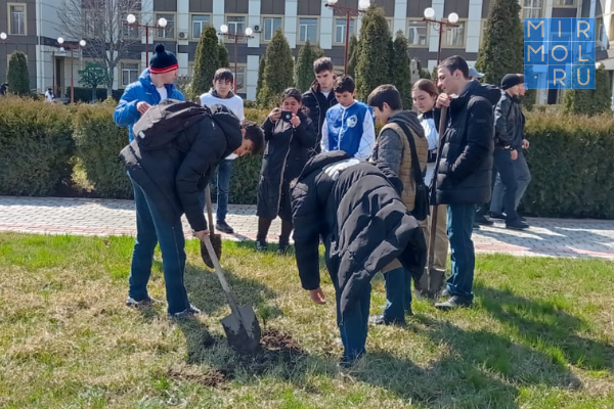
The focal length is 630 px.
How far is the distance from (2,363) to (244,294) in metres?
2.01

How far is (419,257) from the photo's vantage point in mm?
3482

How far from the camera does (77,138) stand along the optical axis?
9781 millimetres

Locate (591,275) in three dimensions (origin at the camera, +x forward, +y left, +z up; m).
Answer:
(6.30, -2.84, -0.71)

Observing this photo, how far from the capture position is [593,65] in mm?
21641

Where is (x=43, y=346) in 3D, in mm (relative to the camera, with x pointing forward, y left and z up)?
(4191, 1749, -941)

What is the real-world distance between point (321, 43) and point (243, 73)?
5463mm

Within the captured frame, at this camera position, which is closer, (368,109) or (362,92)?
(368,109)

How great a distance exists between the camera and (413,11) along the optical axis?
39.0 m

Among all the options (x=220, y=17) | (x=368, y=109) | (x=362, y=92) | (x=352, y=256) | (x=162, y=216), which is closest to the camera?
(x=352, y=256)

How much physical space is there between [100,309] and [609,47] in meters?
37.0

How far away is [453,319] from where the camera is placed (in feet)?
16.3

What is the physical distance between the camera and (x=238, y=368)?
3975 mm

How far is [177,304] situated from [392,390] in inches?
73.3

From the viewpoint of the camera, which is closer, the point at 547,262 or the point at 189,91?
the point at 547,262

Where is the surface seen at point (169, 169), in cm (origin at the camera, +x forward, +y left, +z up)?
(423, 92, 24)

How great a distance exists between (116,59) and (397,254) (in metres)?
38.2

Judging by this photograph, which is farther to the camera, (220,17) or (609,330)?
(220,17)

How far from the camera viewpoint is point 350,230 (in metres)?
3.38

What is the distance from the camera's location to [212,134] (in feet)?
13.5

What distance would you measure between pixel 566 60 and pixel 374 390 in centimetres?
2517

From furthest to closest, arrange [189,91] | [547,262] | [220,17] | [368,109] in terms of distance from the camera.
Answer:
[220,17]
[189,91]
[547,262]
[368,109]

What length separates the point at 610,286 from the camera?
5953 millimetres
